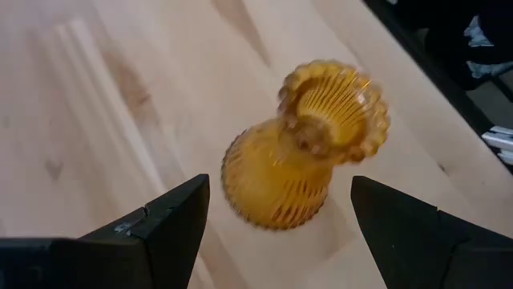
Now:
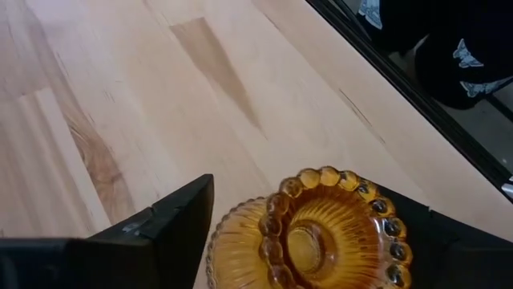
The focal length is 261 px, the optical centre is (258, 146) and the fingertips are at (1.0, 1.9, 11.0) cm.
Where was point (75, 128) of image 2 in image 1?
[107, 57]
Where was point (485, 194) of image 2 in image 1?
[467, 141]
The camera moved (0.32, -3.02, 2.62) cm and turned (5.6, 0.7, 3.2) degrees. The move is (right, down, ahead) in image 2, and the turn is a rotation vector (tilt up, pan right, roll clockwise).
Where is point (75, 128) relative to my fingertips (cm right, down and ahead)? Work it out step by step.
Same point in image 1: (107, 57)
Lens distortion: small
Without the rotation = (107, 57) rotated by (-5.6, -0.7, -3.2) degrees = (103, 92)
Disparity in y = 92 − 128 = -36 px
Pixels from centre = 92 − 146 = -54 px
Depth = (focal length × move down − pixels from centre × move ahead) ÷ disparity = (261 × (-3.02) − (-54) × 2.62) ÷ (-36) = (-788.22 − (-141.48)) ÷ (-36) = -646.74 ÷ (-36) = 18.0 cm
Right of the camera ≈ -12.8 cm
Down from the camera ≈ -1.2 cm
From the fingertips = (right, down, depth) − fingertips = (-12.8, -1.2, 18.0) − (1.0, 1.9, 11.0) = (-13.8, -3.1, 7.0) cm
Between the fingers? no
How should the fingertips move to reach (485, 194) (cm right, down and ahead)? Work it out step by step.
Same point in image 1: (467, 141)
Lens distortion: small
Without the rotation = (467, 141) rotated by (-5.6, -0.7, -3.2) degrees = (462, 155)
Disparity in y = 155 − 194 = -39 px
Pixels from centre = 155 − 146 = 9 px
Depth = (focal length × move down − pixels from centre × move ahead) ÷ disparity = (261 × (-3.02) − 9 × 2.62) ÷ (-39) = (-788.22 − 23.58) ÷ (-39) = -811.8 ÷ (-39) = 20.8 cm
Right of the camera ≈ 18.4 cm
Down from the camera ≈ 3.9 cm
From the fingertips = (right, down, depth) − fingertips = (18.4, 3.9, 20.8) − (1.0, 1.9, 11.0) = (17.4, 2.0, 9.8) cm
Between the fingers? no
